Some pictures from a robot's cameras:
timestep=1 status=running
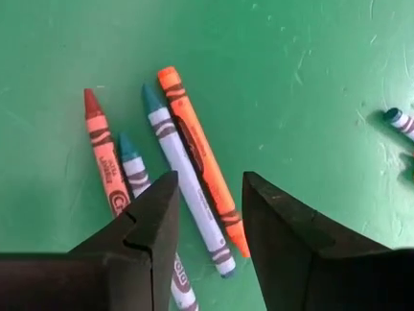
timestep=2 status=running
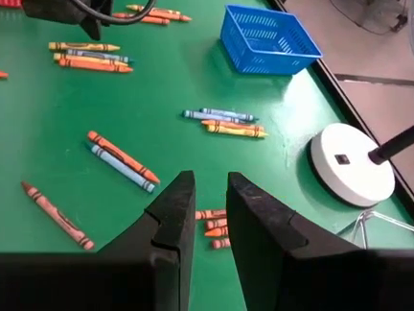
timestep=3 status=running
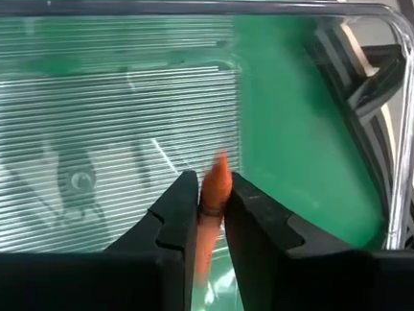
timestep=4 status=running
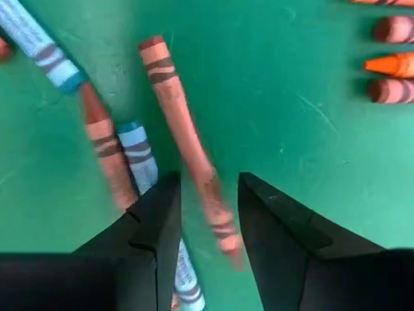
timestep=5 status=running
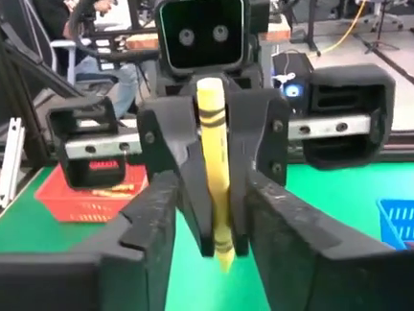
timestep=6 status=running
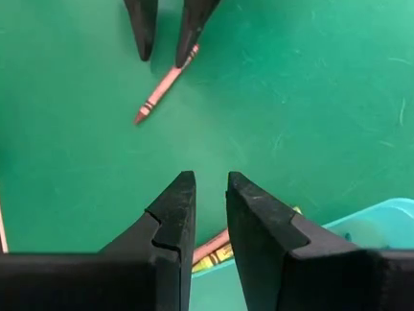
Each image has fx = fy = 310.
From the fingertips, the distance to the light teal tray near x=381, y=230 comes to 17.1 centimetres.
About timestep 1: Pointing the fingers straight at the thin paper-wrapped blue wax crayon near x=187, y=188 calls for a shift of 1.0 centimetres left and 1.3 centimetres down.
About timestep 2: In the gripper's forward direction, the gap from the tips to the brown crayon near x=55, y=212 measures 14.2 centimetres.
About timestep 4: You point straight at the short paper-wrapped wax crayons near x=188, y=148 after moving 1.0 centimetres left and 1.4 centimetres up.
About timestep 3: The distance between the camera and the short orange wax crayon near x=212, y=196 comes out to 9.3 centimetres.
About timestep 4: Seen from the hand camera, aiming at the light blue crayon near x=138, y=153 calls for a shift up.
